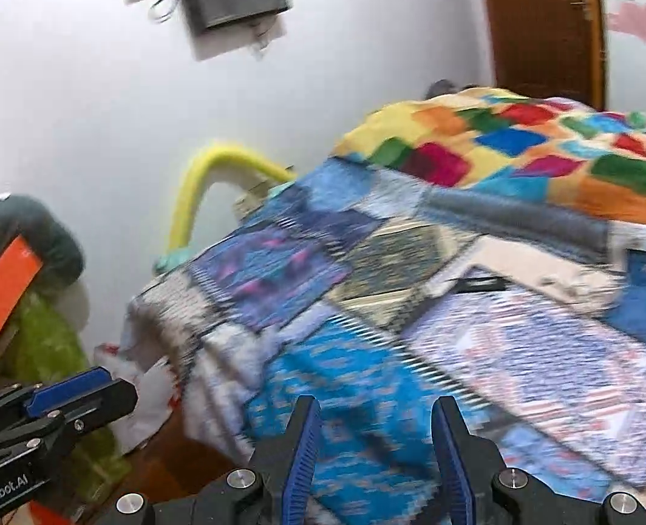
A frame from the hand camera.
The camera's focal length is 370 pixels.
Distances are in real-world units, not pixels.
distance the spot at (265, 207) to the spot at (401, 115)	0.414m
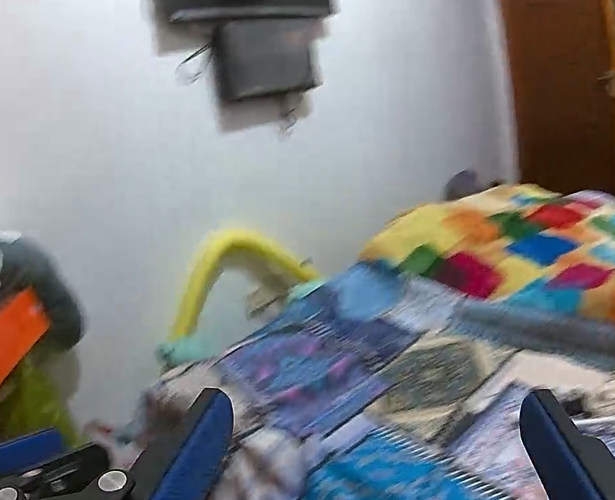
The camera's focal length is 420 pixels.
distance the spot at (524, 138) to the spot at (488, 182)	0.461m
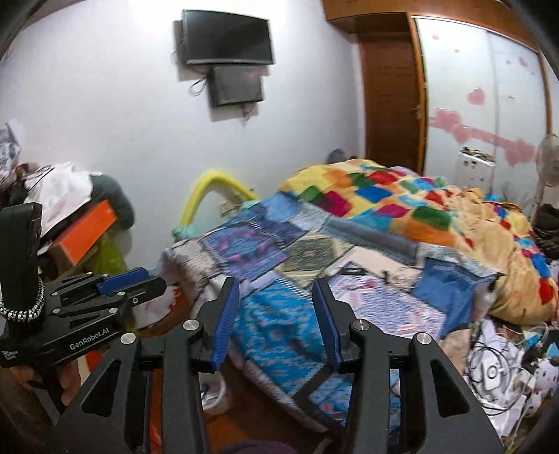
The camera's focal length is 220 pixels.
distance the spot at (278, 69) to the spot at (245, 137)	0.704m
